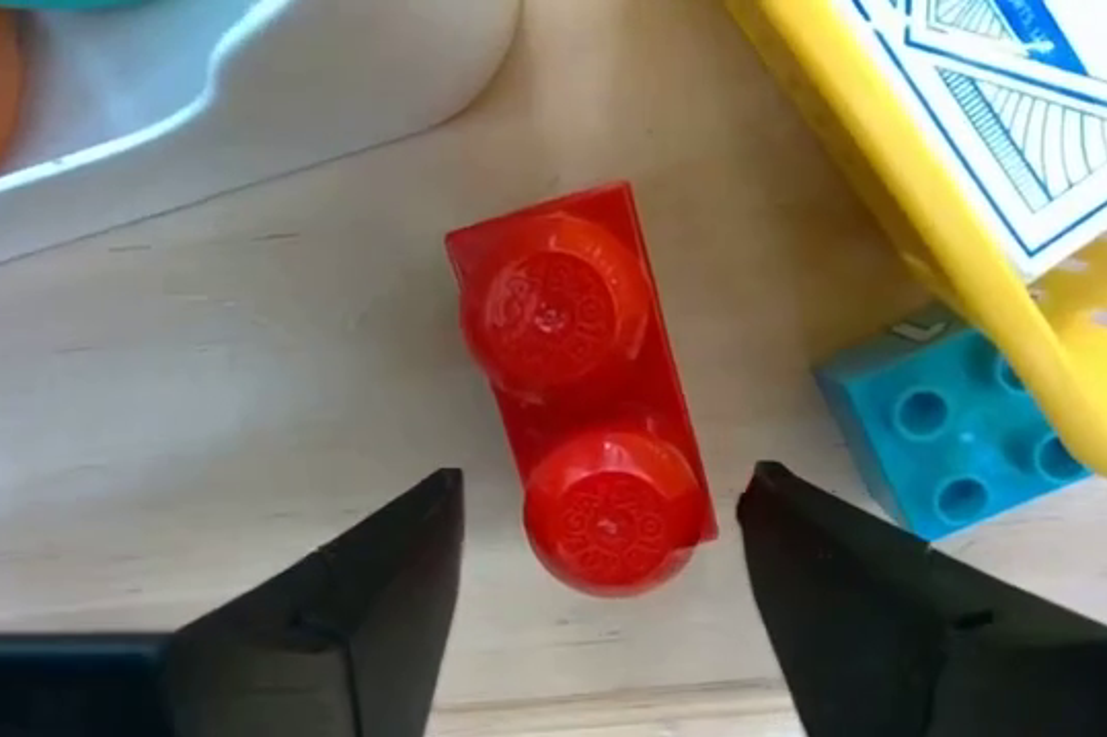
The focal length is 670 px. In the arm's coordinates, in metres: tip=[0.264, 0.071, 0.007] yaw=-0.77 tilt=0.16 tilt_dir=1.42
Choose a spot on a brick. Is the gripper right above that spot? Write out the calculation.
Brick: pixel (578, 419)
Where the gripper would land: (604, 445)
Error right in the picture ≈ -0.004 m
Error up in the picture ≈ 0.013 m
Picture right, in the arm's axes = (cos(yaw), sin(yaw)) = (cos(-0.77), sin(-0.77)) = (0.718, -0.696)
Picture up, in the arm's axes = (-sin(yaw), cos(yaw)) = (0.696, 0.718)
Move = error right × picture right + error up × picture up = -0.004 × (0.718, -0.696) + 0.013 × (0.696, 0.718) = (0.006, 0.012) m
Goal = tip + move = (0.264, 0.071) + (0.006, 0.012) = (0.270, 0.083) m
Length of the move = √(0.006² + 0.012²) = 0.013 m
Lined up (within 0.02 m)? 0.013 < 0.02, so yes
